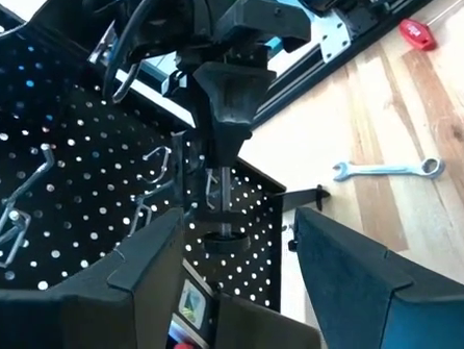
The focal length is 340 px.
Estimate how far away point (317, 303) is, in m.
0.088
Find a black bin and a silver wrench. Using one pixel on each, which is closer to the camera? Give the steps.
Black bin: at (222, 307), depth ≈ 24.9 cm
Silver wrench: at (389, 169), depth ≈ 38.8 cm
Depths: 24.9 < 38.8
Answer: black bin
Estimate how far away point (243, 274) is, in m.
0.401
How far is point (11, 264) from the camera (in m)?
0.246
